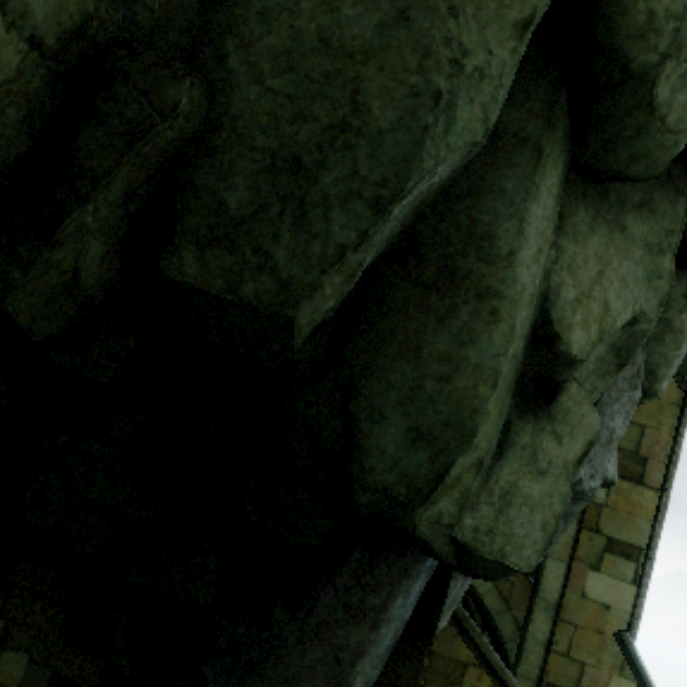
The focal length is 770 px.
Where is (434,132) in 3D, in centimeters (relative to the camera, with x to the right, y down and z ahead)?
(77, -187, 688)

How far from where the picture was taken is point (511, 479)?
9.04 m

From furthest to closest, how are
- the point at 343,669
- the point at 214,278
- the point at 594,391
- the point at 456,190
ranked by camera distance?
the point at 594,391 > the point at 343,669 > the point at 456,190 > the point at 214,278

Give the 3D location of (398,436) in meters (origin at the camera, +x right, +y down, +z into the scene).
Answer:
(0.54, 0.99, 8.48)

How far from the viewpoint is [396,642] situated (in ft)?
32.8

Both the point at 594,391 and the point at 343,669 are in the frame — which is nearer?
the point at 343,669

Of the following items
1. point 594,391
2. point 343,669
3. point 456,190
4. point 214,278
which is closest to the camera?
point 214,278

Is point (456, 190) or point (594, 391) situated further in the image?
point (594, 391)

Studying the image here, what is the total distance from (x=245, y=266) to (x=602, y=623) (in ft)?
47.4

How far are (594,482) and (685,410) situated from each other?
28.8ft

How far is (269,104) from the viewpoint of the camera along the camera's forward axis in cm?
693

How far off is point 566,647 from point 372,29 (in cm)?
1510

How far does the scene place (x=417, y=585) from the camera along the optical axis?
382 inches

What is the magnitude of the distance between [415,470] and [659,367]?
5.34 metres

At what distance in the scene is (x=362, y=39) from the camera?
6916 millimetres

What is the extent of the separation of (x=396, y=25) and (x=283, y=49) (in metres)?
1.03

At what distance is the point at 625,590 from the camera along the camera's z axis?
18.1 m

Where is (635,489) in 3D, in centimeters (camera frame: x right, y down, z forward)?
(636, 321, 1850)

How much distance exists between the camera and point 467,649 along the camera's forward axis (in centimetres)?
1386

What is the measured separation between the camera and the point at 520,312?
8333 mm

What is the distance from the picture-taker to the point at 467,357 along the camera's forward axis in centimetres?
831

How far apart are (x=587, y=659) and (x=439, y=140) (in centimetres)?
1454

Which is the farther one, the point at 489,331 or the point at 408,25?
the point at 489,331
